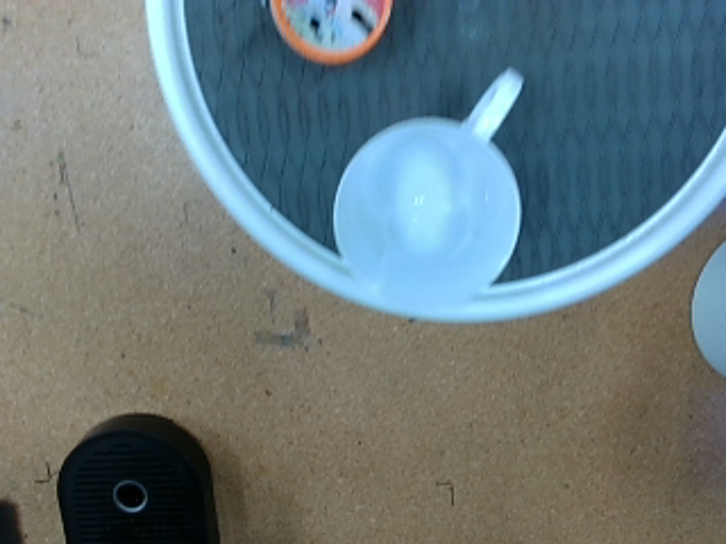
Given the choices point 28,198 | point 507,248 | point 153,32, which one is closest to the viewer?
point 507,248

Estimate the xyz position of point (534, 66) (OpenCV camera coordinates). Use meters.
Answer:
(0.077, -0.098, 0.335)

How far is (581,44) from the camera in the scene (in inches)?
13.04

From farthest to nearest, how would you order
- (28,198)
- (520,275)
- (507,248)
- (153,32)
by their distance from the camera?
(28,198) → (520,275) → (153,32) → (507,248)

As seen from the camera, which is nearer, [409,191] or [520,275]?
[409,191]

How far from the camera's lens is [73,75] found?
51.1 cm

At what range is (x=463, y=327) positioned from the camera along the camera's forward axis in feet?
1.815

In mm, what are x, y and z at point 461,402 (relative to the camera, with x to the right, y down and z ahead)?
(71, 108, 569)

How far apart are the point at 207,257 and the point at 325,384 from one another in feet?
0.458

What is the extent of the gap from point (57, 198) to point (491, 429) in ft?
1.273

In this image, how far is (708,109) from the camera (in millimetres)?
336

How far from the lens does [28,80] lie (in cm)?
51.2

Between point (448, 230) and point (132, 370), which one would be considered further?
point (132, 370)

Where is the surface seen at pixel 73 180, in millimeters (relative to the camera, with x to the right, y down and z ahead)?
(-228, -69, 530)

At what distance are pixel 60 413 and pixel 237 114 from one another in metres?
0.361

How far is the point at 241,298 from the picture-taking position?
55.0 cm

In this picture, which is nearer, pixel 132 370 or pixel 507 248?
pixel 507 248

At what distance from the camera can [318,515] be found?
59.7cm

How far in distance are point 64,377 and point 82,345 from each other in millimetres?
33

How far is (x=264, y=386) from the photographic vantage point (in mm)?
568

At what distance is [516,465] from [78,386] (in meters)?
0.367

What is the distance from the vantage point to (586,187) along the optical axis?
34.6 cm

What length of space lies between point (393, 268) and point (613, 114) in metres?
0.145
